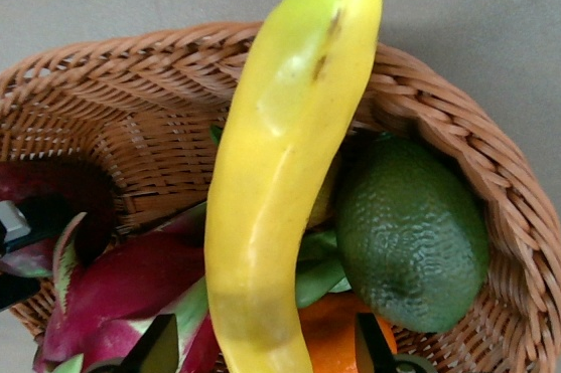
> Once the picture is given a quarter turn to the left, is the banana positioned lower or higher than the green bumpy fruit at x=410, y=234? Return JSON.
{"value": "lower"}
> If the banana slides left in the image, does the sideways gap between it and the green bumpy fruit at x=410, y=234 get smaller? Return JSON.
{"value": "no"}
